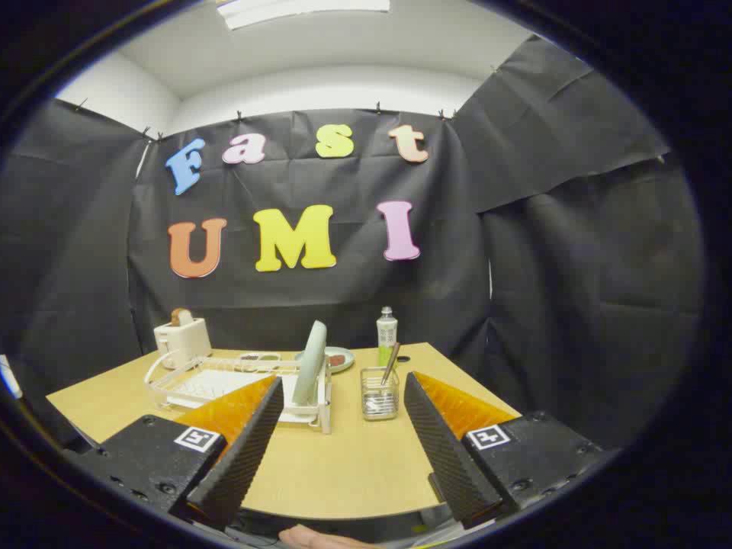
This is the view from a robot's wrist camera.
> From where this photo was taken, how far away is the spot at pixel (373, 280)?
1.031 m.
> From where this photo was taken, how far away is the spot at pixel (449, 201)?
1.088 m.
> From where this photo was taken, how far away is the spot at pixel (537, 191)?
0.707 m.
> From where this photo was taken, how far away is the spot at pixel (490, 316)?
1.044 m.
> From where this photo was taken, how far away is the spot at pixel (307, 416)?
0.379 m.
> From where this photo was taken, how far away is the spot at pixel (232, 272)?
0.944 m.
